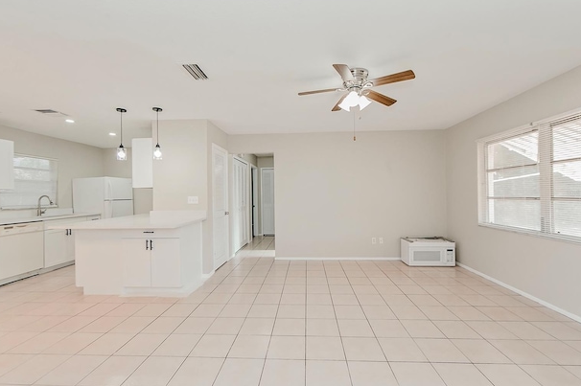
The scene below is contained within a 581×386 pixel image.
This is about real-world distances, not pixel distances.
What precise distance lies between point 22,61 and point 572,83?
504 centimetres

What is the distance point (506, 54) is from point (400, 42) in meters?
1.01

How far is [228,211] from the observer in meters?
5.52

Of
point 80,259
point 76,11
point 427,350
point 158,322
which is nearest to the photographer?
point 76,11

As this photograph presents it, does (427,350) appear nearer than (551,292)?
Yes

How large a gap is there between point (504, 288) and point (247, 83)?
13.5 ft

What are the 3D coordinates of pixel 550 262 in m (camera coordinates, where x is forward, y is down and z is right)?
(2.97, 0.76, 2.81)

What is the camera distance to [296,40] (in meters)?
2.10

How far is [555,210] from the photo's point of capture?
2973 mm

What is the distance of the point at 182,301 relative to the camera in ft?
11.2

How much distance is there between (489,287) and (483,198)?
1.33 m

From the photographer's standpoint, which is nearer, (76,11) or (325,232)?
(76,11)

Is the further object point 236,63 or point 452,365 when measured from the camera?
point 236,63

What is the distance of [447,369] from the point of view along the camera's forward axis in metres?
2.01

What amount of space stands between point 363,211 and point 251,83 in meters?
3.34

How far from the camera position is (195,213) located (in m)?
4.36

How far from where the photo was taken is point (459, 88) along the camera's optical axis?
10.3ft

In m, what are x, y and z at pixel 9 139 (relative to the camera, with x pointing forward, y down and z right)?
(4.75, -0.90, -4.73)

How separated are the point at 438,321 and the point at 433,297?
0.70m

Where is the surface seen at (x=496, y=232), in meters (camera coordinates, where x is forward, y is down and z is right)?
(3.88, 0.55, 2.89)

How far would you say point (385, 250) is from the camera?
208 inches

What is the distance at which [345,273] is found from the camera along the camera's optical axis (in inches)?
177

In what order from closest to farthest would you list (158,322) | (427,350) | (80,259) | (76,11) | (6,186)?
(76,11) → (427,350) → (158,322) → (80,259) → (6,186)
